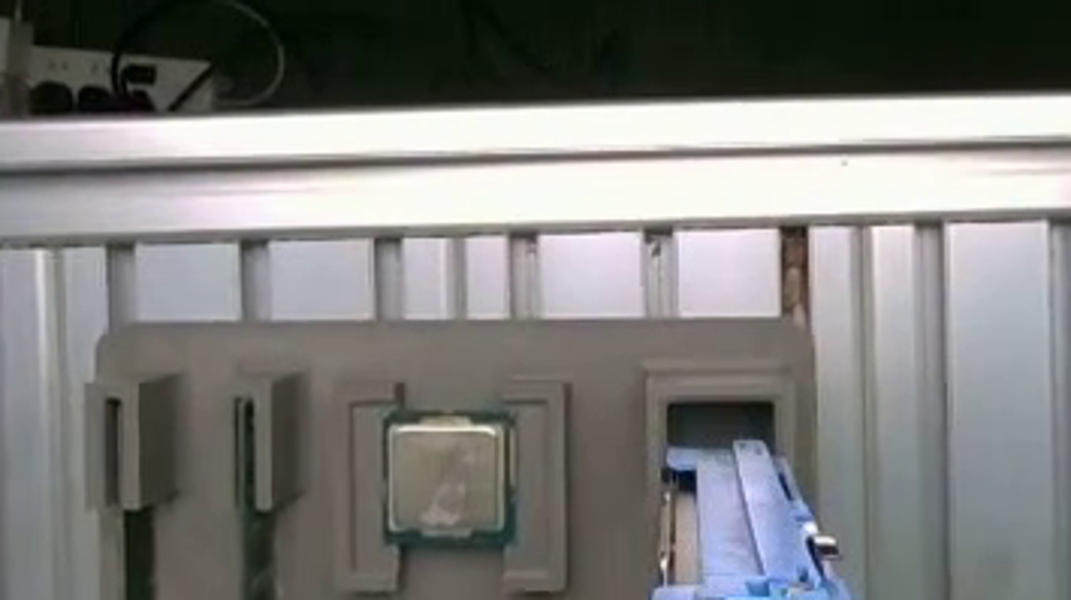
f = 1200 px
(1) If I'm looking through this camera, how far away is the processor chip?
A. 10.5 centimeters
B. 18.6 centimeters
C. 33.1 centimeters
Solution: C
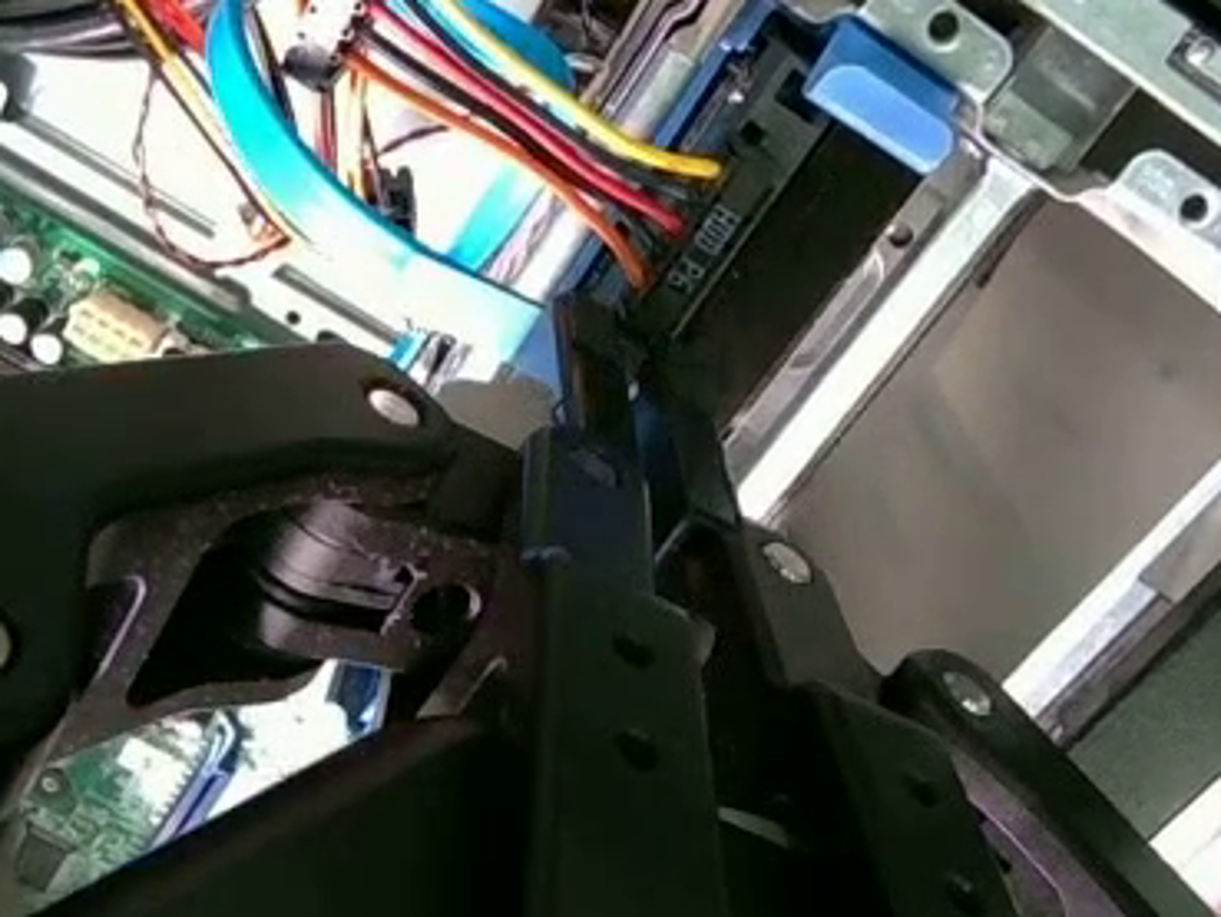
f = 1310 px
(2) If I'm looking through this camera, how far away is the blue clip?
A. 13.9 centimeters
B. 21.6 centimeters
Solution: A
